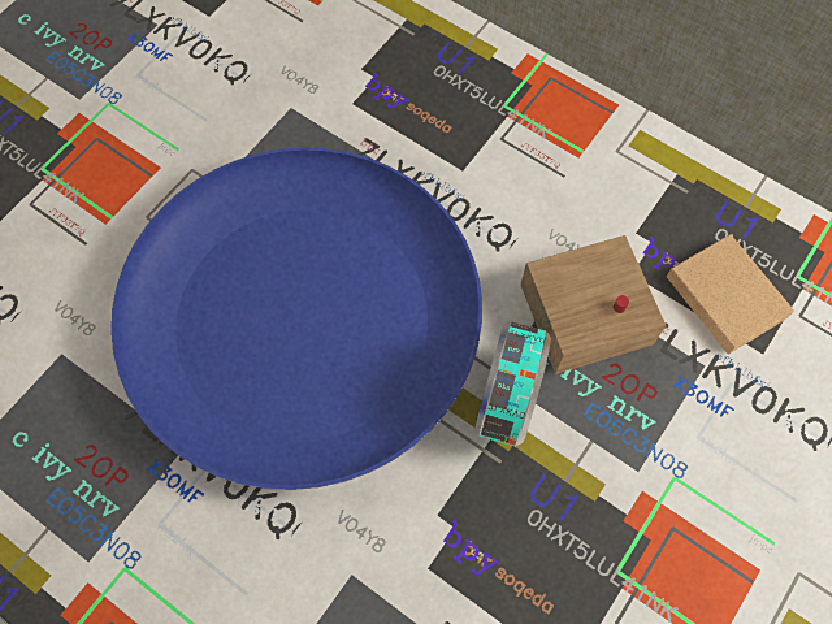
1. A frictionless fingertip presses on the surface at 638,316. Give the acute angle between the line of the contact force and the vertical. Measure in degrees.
About 0 deg.
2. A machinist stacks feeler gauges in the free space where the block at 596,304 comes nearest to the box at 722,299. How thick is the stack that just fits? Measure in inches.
About 1.3 in.
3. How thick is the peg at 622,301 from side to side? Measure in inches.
About 0.4 in.
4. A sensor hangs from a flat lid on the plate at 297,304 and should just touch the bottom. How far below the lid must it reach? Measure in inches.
About 1.2 in.
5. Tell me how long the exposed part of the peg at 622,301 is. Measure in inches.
About 0.5 in.
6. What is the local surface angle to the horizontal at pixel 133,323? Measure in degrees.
About 38 deg.
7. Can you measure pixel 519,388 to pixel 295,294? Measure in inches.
About 8.3 in.
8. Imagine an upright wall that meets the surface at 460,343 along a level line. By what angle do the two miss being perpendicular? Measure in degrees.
About 35 deg.
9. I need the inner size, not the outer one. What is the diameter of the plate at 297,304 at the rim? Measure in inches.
About 10.8 in.
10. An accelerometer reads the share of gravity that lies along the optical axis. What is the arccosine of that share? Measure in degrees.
About 23 deg.
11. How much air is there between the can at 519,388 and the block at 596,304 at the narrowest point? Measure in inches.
About 0.3 in.
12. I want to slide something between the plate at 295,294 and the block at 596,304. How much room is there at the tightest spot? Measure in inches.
About 1.4 in.
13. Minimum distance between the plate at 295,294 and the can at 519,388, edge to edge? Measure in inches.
About 0.5 in.
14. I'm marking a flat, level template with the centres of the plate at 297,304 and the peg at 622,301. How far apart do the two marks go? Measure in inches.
About 9.5 in.
